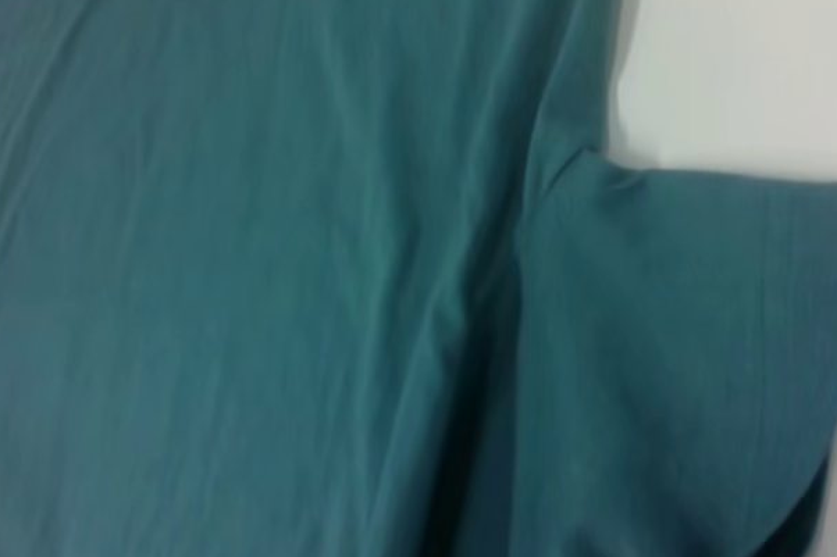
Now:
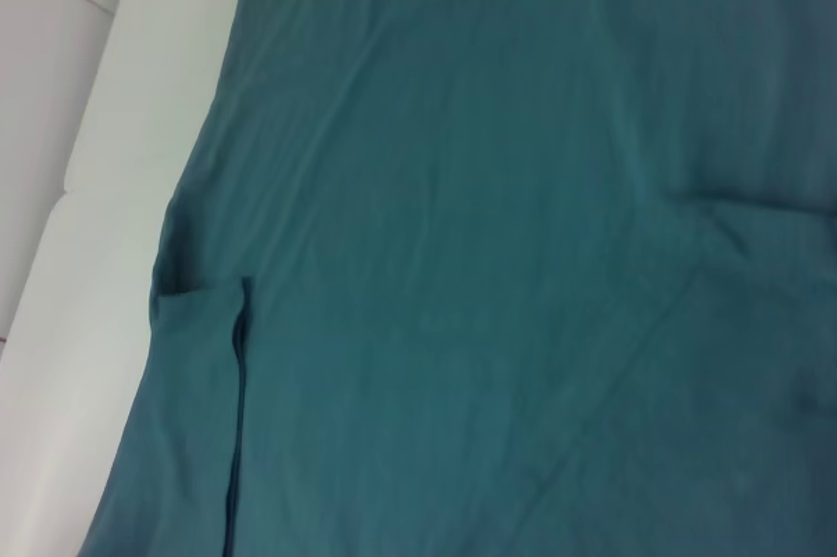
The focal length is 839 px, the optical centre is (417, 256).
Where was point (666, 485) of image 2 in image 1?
[364, 433]
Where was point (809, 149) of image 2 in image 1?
[497, 66]
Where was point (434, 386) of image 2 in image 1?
[141, 361]
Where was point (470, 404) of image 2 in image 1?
[177, 376]
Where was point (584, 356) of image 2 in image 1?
[290, 307]
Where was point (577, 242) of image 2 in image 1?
[285, 186]
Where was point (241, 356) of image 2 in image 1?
out of view
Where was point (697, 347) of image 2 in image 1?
[395, 283]
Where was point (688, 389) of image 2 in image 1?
[387, 328]
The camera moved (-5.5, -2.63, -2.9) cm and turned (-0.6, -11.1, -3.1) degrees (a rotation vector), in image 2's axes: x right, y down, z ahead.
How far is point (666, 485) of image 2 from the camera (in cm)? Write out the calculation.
Same point in image 1: (364, 433)
Lens distortion: small
With the camera's turn undone = (364, 433) rotated by (0.6, 11.1, 3.1) degrees = (518, 426)
Shift in x = 518 - 666 = -148 px
Pixels from centre = 518 - 417 = 101 px
Depth = (focal length * move right - pixels from centre * move ahead) / shift = (839 * (-5.5) - 101 * (-2.9)) / (-148) = (-4614.5 - (-292.9)) / (-148) = -4321.6 / (-148) = 29.2 cm
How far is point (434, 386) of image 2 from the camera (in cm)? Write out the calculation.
Same point in image 1: (141, 361)
Lens distortion: small
With the camera's turn undone = (141, 361) rotated by (0.6, 11.1, 3.1) degrees = (308, 338)
Shift in x = 308 - 434 = -126 px
Pixels from centre = 308 - 417 = -109 px
Depth = (focal length * move right - pixels from centre * move ahead) / shift = (839 * (-5.5) - (-109) * (-2.9)) / (-126) = (-4614.5 - 316.1) / (-126) = -4930.6 / (-126) = 39.1 cm
